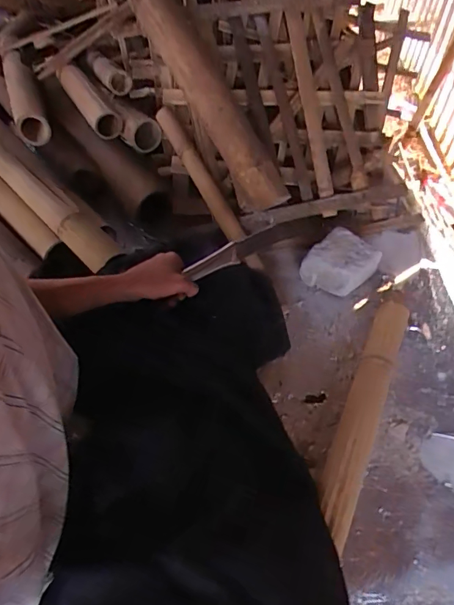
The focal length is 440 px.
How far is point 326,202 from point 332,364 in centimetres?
35.6

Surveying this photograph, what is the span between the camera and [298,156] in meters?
1.01

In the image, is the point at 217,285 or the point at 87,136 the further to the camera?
the point at 87,136

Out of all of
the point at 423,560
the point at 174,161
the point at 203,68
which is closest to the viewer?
the point at 423,560

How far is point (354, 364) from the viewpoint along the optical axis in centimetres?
85.5

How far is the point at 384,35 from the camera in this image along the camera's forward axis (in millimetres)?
1113

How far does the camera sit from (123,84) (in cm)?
99.0

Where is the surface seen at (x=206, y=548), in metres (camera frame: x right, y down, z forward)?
(-0.023, 0.277, 0.494)

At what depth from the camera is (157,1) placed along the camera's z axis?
860mm

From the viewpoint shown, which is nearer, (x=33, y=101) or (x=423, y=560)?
(x=423, y=560)

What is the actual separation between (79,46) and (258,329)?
0.82 m

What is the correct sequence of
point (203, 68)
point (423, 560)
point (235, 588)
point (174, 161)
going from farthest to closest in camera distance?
point (174, 161)
point (203, 68)
point (423, 560)
point (235, 588)

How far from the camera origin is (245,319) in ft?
2.57

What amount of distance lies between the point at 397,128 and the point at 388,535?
2.07 metres

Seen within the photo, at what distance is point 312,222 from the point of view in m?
0.97

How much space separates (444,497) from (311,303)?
424 millimetres

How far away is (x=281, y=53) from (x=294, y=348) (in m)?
0.68

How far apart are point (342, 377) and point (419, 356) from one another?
0.540ft

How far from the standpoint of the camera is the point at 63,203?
85.0cm

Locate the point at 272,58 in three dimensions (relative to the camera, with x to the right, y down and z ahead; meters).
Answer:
(0.105, -0.557, 1.007)

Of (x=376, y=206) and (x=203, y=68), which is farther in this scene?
(x=376, y=206)

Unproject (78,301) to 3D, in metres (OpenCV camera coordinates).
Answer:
(-0.210, -0.001, 0.622)

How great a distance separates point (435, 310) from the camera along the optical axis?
3.047 feet
